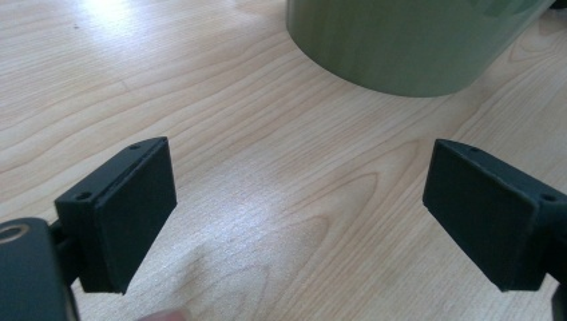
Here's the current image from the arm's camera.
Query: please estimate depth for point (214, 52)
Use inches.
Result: ~7.8 in
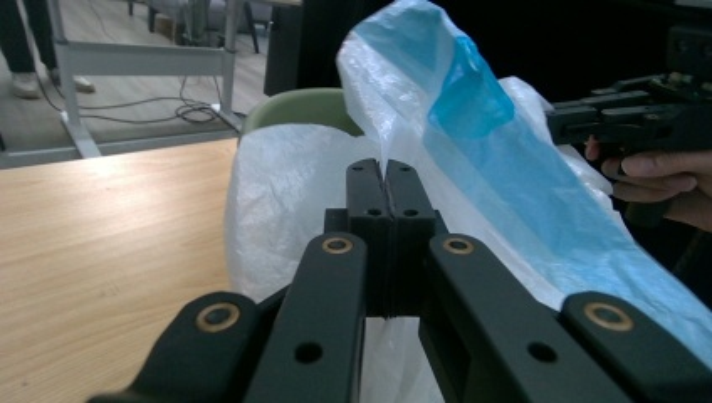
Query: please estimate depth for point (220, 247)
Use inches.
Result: ~15.3 in
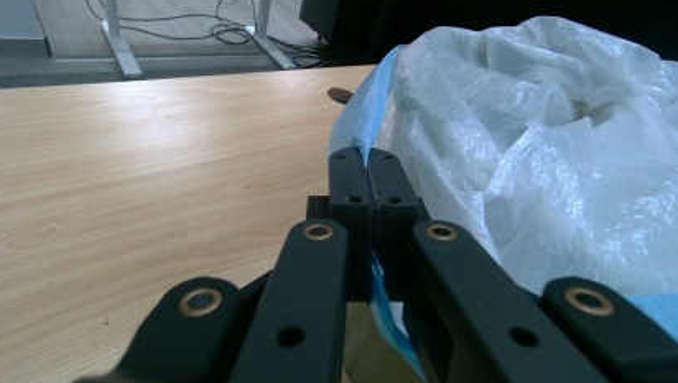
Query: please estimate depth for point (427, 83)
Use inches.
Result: ~6.4 in
